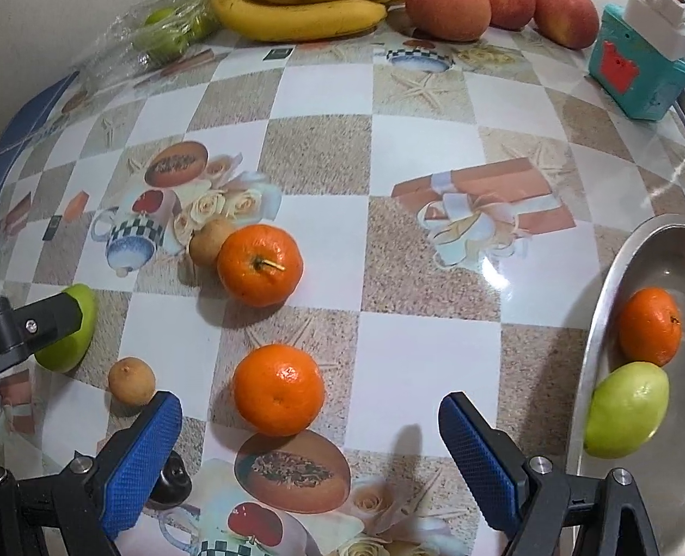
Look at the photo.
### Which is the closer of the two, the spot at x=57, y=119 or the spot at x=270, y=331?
The spot at x=270, y=331

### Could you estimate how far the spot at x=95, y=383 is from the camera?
Roughly 15.2 cm

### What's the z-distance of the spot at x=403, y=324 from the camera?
Roughly 14.8 cm

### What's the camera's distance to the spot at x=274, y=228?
Roughly 14.3 cm

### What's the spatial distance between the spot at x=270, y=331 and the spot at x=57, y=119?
Roughly 43.5 cm

